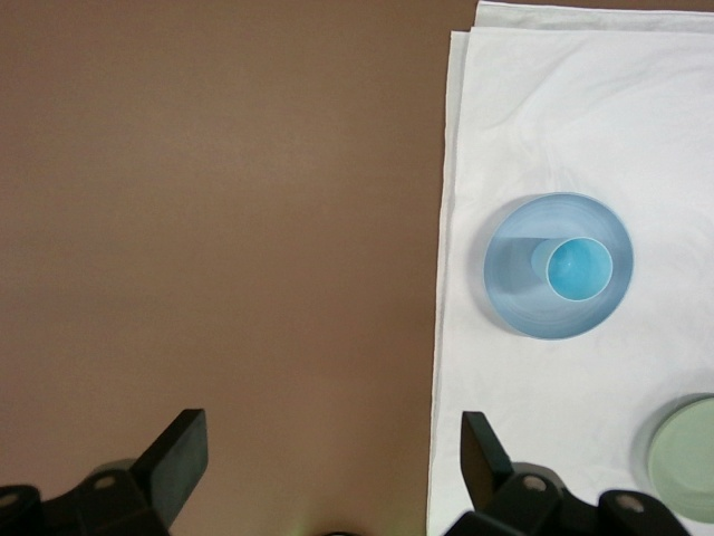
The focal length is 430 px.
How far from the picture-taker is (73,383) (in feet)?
2.148

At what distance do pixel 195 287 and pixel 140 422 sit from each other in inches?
9.35

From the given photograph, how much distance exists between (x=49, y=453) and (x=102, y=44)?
61.6cm

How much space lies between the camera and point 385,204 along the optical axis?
58.8cm

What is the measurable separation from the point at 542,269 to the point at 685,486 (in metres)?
0.421

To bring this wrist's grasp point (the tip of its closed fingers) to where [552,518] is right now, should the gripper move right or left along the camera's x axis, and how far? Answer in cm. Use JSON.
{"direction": "right", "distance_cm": 5.3}

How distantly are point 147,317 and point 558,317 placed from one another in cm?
58.5

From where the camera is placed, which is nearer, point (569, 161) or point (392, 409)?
point (569, 161)

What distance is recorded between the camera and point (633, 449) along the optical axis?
636 mm

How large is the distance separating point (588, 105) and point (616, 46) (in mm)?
76

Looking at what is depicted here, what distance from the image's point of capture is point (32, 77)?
57.7 cm

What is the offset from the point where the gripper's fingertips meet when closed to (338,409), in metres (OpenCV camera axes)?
(-0.022, 0.141, 0.480)

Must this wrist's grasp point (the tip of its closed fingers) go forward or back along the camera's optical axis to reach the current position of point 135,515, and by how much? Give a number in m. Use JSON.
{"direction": "back", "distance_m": 0.077}

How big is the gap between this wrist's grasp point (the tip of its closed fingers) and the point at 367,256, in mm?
446

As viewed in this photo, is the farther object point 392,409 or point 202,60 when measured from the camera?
point 392,409

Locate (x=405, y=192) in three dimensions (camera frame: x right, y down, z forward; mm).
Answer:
(61, -108, 584)

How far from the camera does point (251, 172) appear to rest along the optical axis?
0.588 meters

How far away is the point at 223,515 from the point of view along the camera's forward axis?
68.5 centimetres

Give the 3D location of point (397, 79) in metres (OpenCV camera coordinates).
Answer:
(0.048, -0.250, 0.558)

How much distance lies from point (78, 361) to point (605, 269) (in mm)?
744

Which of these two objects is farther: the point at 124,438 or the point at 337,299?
the point at 124,438

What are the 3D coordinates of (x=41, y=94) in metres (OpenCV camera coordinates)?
(-0.431, -0.241, 0.580)

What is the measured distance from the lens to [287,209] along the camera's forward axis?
0.595m

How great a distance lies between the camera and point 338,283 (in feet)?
2.002

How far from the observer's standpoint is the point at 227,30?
0.556 meters
